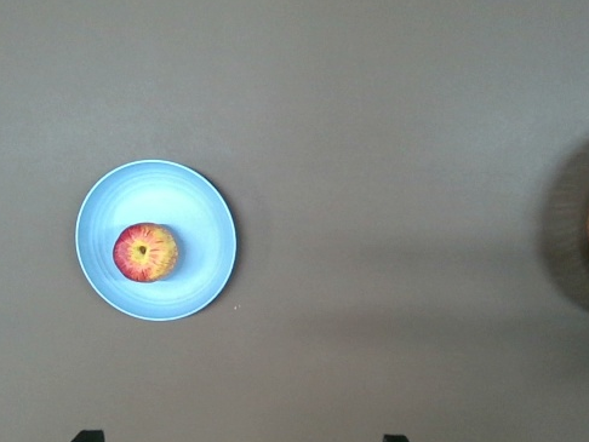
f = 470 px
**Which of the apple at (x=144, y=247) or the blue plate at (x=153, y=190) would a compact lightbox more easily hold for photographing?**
The apple

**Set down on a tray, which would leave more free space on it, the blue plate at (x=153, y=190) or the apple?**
The apple

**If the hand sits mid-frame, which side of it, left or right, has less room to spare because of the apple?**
Left

